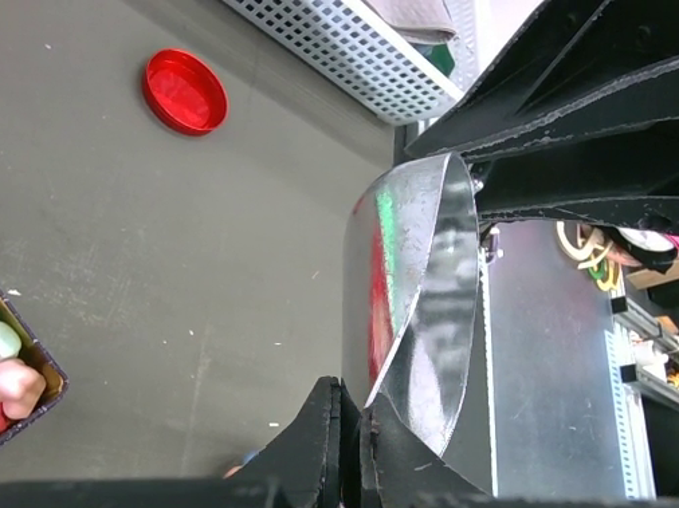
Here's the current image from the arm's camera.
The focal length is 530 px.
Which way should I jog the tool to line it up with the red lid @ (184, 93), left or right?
left
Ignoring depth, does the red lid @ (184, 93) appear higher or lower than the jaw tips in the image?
higher
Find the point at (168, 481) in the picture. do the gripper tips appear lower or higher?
higher
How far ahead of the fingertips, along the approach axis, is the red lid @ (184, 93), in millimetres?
310
